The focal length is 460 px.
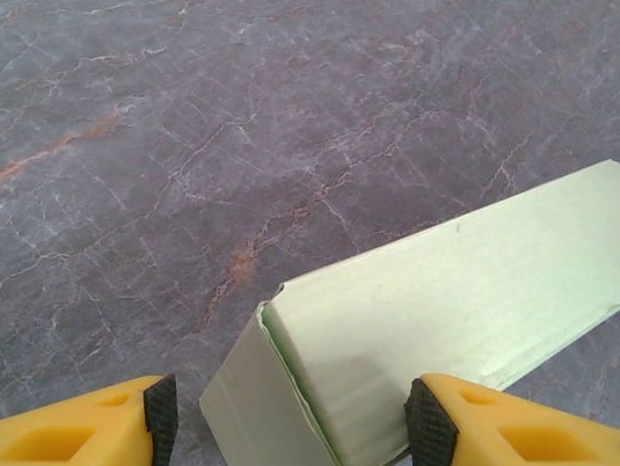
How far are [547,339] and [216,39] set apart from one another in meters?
0.249

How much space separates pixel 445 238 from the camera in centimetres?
12.4

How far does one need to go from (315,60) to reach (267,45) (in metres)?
0.034

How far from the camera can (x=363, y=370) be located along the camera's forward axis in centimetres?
9.9

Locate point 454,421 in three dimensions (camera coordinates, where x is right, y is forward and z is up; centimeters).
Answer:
(2.2, 7.2, -2.9)

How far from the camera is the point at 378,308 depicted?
10.7 cm

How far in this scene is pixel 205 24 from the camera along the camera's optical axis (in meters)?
0.284

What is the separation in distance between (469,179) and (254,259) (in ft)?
0.518

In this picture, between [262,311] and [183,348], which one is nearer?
[262,311]

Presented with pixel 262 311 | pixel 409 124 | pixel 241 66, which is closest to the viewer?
pixel 262 311

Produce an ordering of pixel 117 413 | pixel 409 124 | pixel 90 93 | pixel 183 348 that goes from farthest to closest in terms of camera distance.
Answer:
pixel 409 124 → pixel 90 93 → pixel 183 348 → pixel 117 413

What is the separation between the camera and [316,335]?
0.099m

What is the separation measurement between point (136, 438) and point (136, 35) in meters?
0.251

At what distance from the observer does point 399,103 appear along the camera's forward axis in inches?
12.14

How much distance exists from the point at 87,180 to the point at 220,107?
0.086 meters

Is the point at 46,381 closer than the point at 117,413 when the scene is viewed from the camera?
No

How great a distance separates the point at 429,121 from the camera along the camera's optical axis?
31.0 cm

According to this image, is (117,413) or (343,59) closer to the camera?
(117,413)

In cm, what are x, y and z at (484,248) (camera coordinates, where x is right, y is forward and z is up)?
(4.8, 12.7, -0.4)

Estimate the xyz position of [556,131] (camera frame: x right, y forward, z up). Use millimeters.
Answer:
(188, 356, 78)

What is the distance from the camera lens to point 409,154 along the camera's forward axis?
11.31 inches

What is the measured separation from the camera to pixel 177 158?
0.228m

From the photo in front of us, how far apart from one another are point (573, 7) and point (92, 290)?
535 mm
